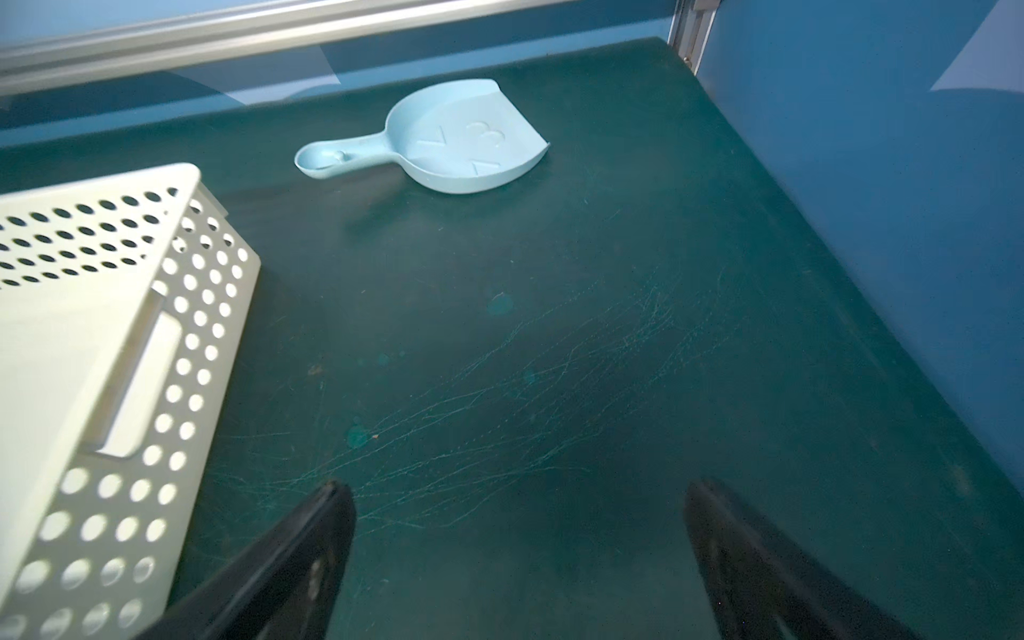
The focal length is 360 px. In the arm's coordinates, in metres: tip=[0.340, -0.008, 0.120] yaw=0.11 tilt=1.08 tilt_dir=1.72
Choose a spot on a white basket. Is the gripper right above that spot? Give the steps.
White basket: at (115, 354)
Where the gripper would land: (528, 544)
Offset right in the image ~ -0.186 m
Offset up in the image ~ 0.063 m
Image right, in the arm's axes = (cos(yaw), sin(yaw)) = (cos(0.11), sin(0.11)) = (0.994, 0.110)
Image up, in the arm's axes = (-sin(yaw), cos(yaw)) = (-0.110, 0.994)
Move = offset right * image right + offset up * image up = -0.186 * (0.994, 0.110) + 0.063 * (-0.110, 0.994) = (-0.192, 0.042) m
Target = tip + move = (0.340, -0.008) + (-0.192, 0.042) = (0.148, 0.034) m
Distance to move = sqrt((-0.192)**2 + 0.042**2) = 0.197 m
Lined up (within 0.02 m)? 0.197 >= 0.02, so no
